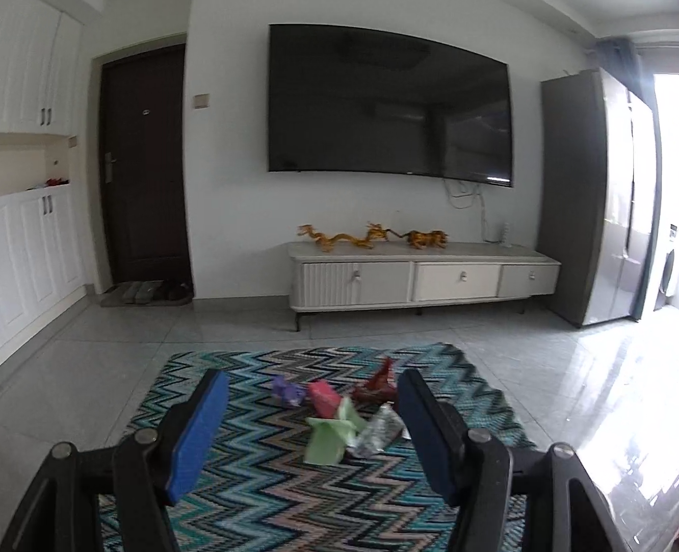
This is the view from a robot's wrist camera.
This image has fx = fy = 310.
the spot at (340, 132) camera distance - 1.57 meters.
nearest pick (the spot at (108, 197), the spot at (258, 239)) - The spot at (258, 239).
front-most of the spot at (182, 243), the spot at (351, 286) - The spot at (351, 286).
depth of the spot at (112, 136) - 1.85 meters.
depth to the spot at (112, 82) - 1.70 meters.
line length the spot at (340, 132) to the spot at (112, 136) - 1.88 meters.
